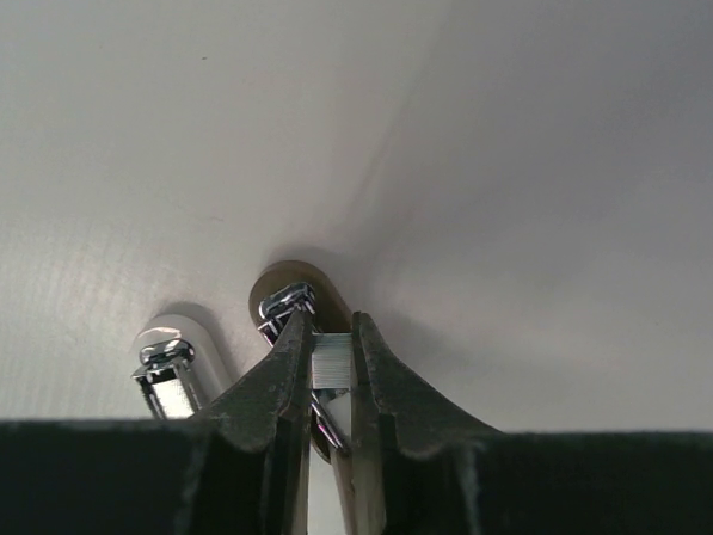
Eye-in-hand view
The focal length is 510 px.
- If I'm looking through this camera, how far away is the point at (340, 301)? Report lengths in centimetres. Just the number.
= 16.5
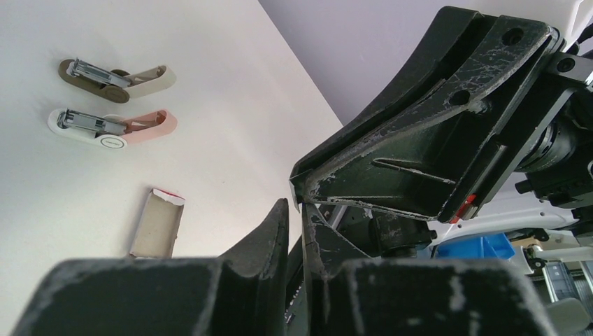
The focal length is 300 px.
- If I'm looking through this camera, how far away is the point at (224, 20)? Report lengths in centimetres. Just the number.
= 53.4
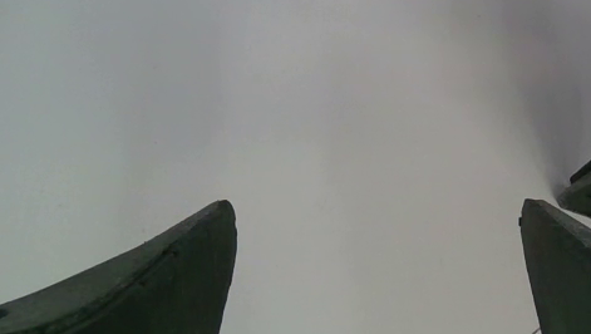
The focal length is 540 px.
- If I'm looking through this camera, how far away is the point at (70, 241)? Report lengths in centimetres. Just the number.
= 34.9
